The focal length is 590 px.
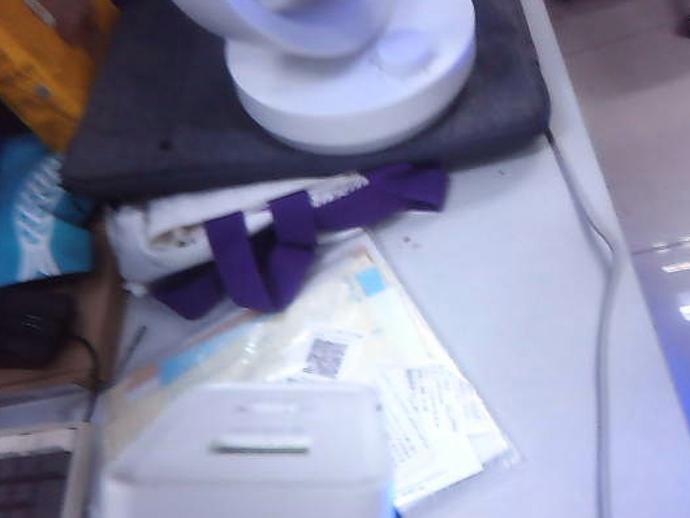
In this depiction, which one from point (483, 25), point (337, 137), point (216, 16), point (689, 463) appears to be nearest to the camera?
point (689, 463)

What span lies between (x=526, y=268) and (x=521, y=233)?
3.2 cm

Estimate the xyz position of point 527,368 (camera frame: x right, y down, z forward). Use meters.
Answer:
(0.122, 0.074, 0.397)

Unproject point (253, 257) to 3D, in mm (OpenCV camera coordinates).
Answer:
(-73, -2, 470)

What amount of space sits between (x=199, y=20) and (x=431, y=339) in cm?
27.7

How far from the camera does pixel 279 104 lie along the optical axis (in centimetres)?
45.2

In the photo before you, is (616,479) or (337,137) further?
(337,137)

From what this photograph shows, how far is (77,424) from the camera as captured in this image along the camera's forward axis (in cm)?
46.2

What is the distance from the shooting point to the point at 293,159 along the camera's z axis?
482mm

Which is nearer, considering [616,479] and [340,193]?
[616,479]

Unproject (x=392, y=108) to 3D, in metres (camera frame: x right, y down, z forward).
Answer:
(0.035, -0.111, 0.440)

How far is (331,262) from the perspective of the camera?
49.2 centimetres

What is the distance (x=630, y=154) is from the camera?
1.309 metres

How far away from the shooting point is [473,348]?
0.417 m

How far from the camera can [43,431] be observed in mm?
462

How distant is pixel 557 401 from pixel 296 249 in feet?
0.747

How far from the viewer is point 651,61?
141.8cm

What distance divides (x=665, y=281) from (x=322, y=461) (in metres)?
1.243

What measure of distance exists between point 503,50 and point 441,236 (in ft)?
0.545

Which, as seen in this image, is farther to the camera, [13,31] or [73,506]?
[13,31]

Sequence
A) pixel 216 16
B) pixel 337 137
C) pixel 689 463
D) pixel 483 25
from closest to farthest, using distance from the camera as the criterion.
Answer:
pixel 689 463
pixel 216 16
pixel 337 137
pixel 483 25

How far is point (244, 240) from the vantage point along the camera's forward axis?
1.547ft

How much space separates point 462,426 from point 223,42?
0.428m
